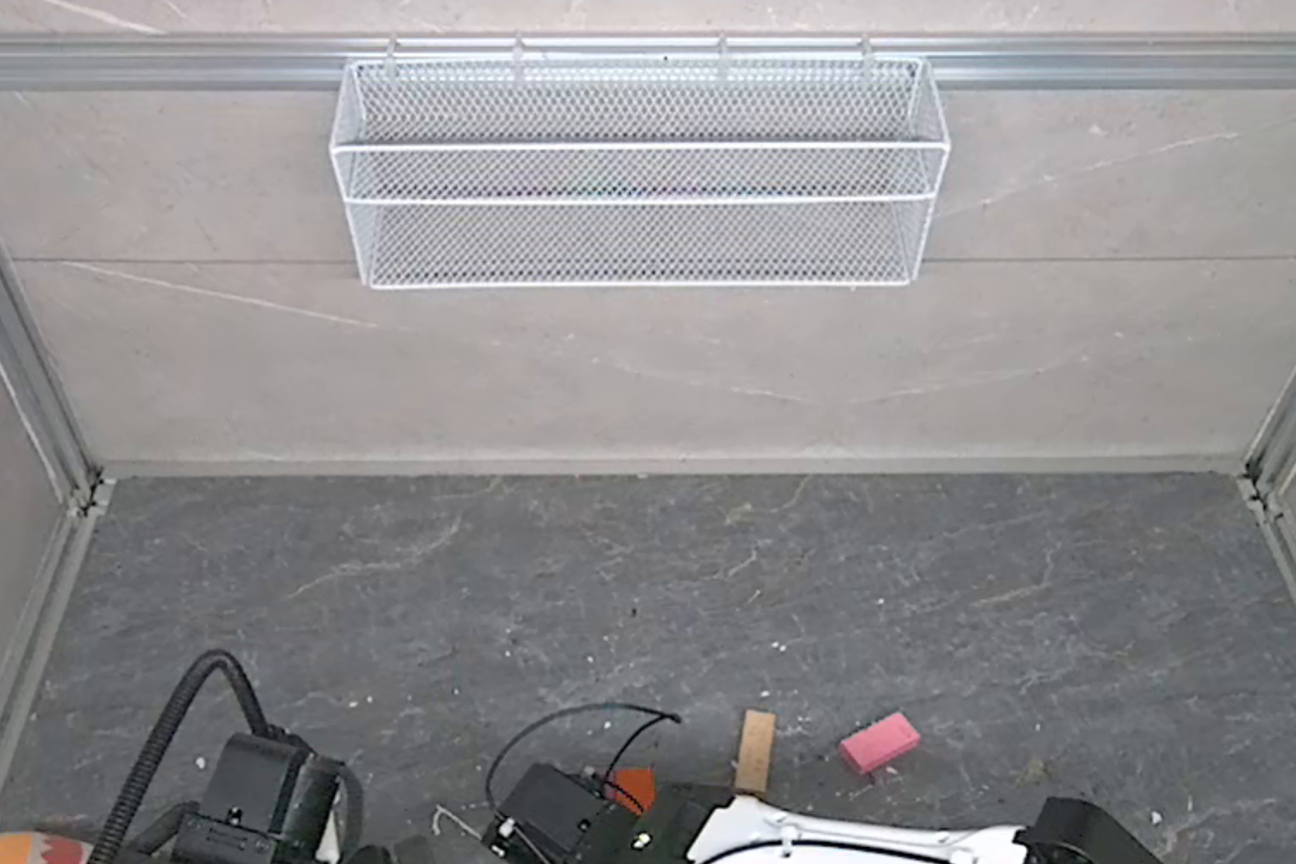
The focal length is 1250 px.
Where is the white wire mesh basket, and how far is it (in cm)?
(502, 189), 102.2 cm
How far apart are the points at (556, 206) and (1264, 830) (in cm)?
75.0
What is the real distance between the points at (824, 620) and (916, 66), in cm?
46.2
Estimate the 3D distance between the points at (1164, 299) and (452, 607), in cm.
69.1
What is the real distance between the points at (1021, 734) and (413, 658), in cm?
52.0
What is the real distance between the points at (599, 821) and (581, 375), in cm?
56.9
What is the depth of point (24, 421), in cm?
117.9
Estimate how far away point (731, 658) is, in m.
1.092
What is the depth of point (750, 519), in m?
1.195
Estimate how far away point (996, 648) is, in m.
1.102
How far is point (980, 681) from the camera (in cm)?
107.8
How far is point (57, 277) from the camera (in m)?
1.104
